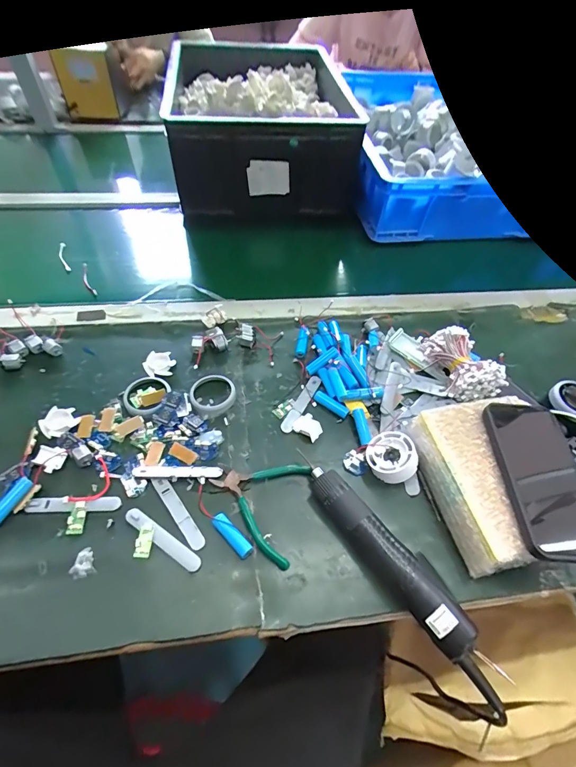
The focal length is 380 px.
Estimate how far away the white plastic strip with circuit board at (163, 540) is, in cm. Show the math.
Opposite edges: (127, 511), (199, 568)
True size: about 9.3 cm
Size in the image = sqrt((199 - 127)^2 + (568 - 511)^2) = 92 px
Depth = focal length * true size / size in the image = 380 * 9.3 / 92 = 38.4 cm
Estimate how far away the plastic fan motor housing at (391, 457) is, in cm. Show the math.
Opposite edges: (391, 431), (391, 484)
True size: about 6.2 cm
Size in the image = 484 - 431 = 53 px
Depth = focal length * true size / size in the image = 380 * 6.2 / 53 = 44.5 cm
